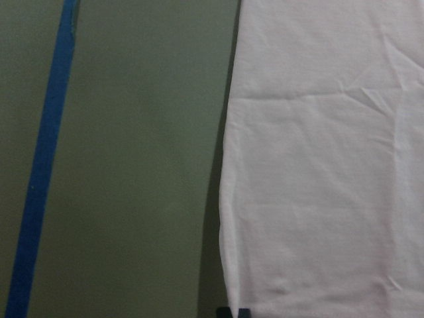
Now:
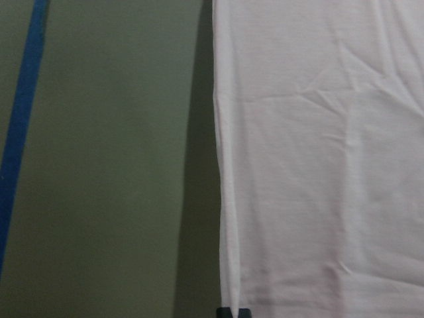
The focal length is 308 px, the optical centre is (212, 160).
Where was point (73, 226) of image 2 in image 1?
[107, 239]
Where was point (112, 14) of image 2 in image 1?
[145, 12]
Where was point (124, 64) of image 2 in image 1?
[159, 65]
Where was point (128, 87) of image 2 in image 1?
[163, 89]
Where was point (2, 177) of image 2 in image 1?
[32, 187]
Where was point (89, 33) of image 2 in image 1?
[122, 32]
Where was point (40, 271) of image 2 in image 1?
[72, 288]
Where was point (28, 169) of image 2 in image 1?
[59, 178]
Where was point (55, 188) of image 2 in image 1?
[87, 198]
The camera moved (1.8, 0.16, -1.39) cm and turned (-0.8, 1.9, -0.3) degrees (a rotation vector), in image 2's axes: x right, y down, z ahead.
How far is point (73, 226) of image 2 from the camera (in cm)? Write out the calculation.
Match in image 1: (107, 239)
Lens distortion: small
Corrected for the turn = (107, 239) rotated by (0.8, -1.9, 0.3) degrees = (95, 235)
Shift in x = 95 − 73 = 22 px
Pixels from centre = 95 − 212 = -117 px
Depth = (focal length × move right − pixels from centre × move ahead) / shift = (308 × 1.8 − (-117) × (-1.39)) / 22 = (554.4 − 162.63) / 22 = 391.77 / 22 = 17.8 cm
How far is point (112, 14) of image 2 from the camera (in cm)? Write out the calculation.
Match in image 1: (145, 12)
Lens distortion: small
Corrected for the turn = (145, 12) rotated by (0.8, -1.9, 0.3) degrees = (135, 5)
Shift in x = 135 − 112 = 23 px
Pixels from centre = 135 − 212 = -77 px
Depth = (focal length × move right − pixels from centre × move ahead) / shift = (308 × 1.8 − (-77) × (-1.39)) / 23 = (554.4 − 107.03) / 23 = 447.37 / 23 = 19.5 cm
